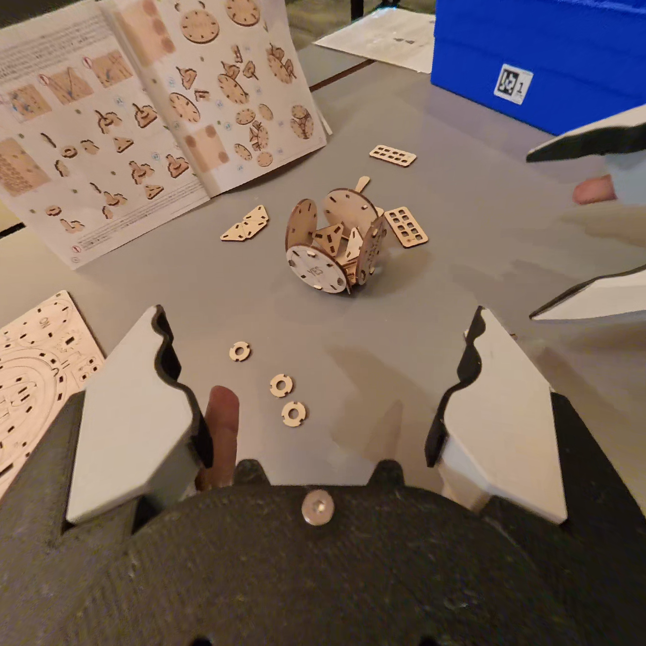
Let me know the depth of the point at column 84, row 73.
Answer:
244 mm
Let me know the depth of the point at column 137, row 282.
Answer:
279 mm
Let me know the depth of the point at column 570, row 609.
Answer:
42 mm
